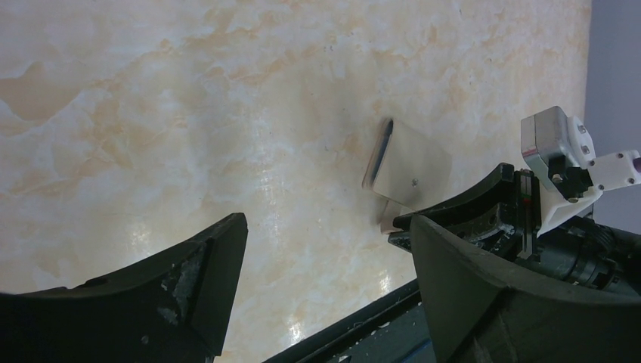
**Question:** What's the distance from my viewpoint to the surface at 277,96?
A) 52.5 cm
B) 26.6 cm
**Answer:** B) 26.6 cm

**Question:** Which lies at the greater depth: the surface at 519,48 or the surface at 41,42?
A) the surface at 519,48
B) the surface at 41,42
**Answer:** A) the surface at 519,48

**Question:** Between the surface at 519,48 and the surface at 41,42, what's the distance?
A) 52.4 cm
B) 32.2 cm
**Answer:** A) 52.4 cm

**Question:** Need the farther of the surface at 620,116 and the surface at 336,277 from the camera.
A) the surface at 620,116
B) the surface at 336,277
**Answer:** A) the surface at 620,116

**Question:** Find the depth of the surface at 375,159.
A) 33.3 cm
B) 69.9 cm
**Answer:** A) 33.3 cm

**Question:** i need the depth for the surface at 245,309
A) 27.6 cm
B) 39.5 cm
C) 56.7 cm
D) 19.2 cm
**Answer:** A) 27.6 cm

